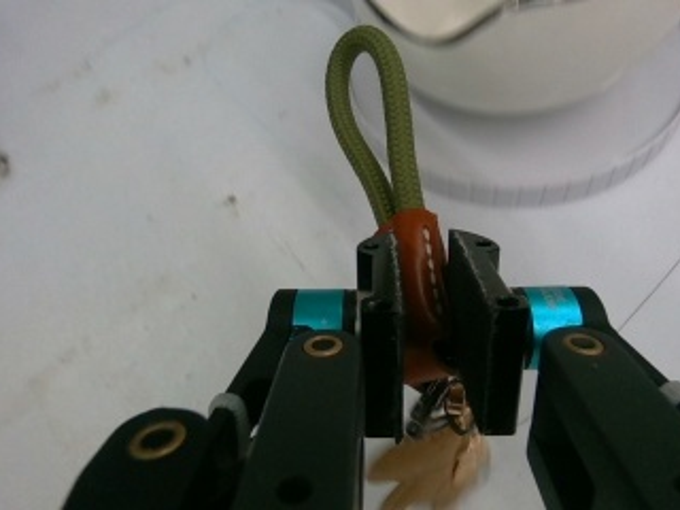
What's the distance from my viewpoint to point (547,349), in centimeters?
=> About 6.8 centimetres
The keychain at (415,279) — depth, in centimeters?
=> About 10.7 centimetres
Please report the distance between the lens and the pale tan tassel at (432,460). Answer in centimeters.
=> About 16.3 centimetres
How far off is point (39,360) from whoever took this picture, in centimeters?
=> About 22.1 centimetres
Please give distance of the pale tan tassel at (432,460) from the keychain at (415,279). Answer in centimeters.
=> About 8.9 centimetres
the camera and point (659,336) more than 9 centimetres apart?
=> Yes
